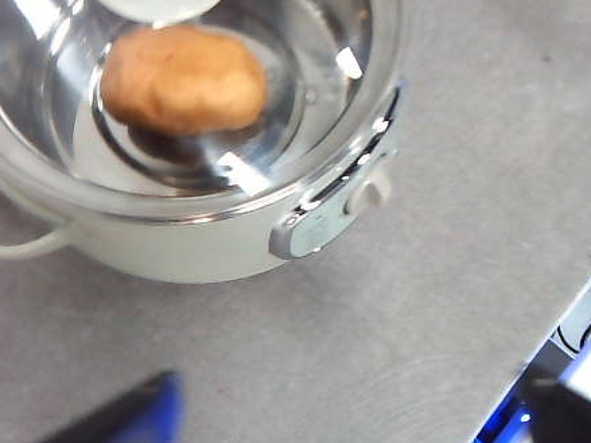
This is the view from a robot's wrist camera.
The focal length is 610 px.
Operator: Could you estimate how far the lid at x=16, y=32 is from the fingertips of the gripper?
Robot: Roughly 31.0 centimeters
